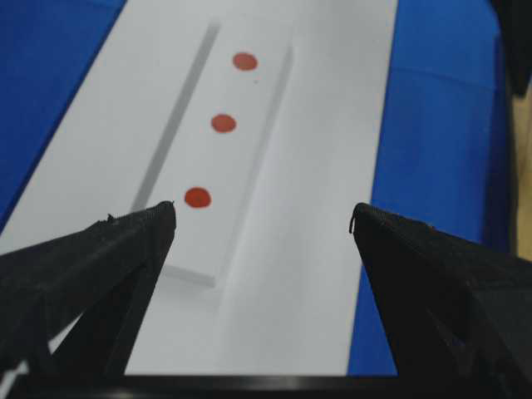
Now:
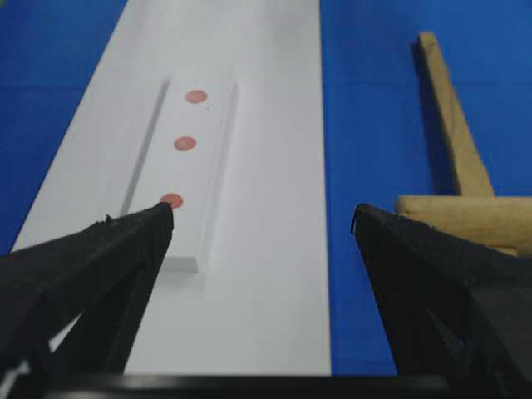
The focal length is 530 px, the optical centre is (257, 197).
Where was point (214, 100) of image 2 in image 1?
[265, 71]
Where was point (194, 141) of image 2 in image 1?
[235, 122]
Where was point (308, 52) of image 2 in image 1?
[379, 21]
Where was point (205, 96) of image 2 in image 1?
[255, 62]
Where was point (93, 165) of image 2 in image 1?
[116, 123]
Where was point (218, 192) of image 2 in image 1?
[250, 190]
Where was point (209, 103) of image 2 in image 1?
[259, 73]
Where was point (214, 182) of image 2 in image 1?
[249, 180]
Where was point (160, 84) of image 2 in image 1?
[205, 28]
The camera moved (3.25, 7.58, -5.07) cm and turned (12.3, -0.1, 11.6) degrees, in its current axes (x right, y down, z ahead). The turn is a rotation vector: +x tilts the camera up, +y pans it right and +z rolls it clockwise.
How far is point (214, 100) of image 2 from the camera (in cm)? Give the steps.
In image 1: (265, 71)
Lens distortion: small
Without the rotation = (265, 71) rotated by (-12.3, 0.1, -11.6) degrees = (252, 187)
Disparity in y = 187 − 100 = 87 px
Pixels from centre = 187 − 197 = -10 px
Depth = (focal length × move down − pixels from centre × move ahead) ÷ disparity = (530 × 7.58 − (-10) × (-5.07)) ÷ 87 = (4017.4 − 50.7) ÷ 87 = 3966.7 ÷ 87 = 45.6 cm
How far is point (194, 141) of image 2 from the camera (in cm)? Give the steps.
In image 1: (235, 122)
Lens distortion: small
Without the rotation = (235, 122) rotated by (-12.3, 0.1, -11.6) degrees = (233, 241)
Disparity in y = 241 − 141 = 100 px
Pixels from centre = 241 − 197 = 44 px
Depth = (focal length × move down − pixels from centre × move ahead) ÷ disparity = (530 × 7.58 − 44 × (-5.07)) ÷ 100 = (4017.4 − (-223.08)) ÷ 100 = 4240.48 ÷ 100 = 42.4 cm
